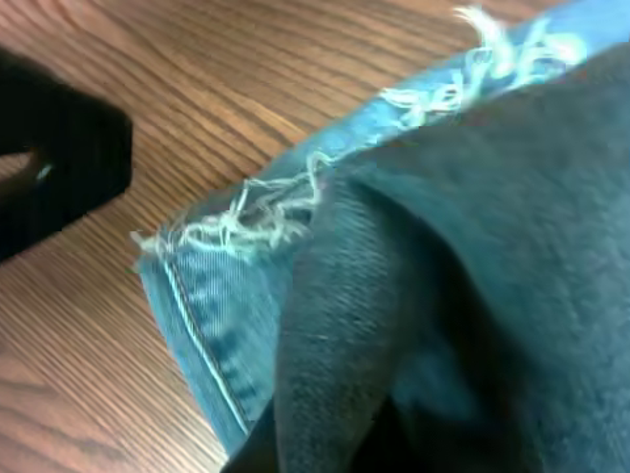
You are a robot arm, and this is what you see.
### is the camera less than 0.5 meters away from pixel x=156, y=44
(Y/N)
Y

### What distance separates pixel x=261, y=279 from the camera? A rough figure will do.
~0.13 meters

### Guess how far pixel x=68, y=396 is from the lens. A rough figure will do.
~0.20 meters

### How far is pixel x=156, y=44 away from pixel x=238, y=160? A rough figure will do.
~0.07 meters

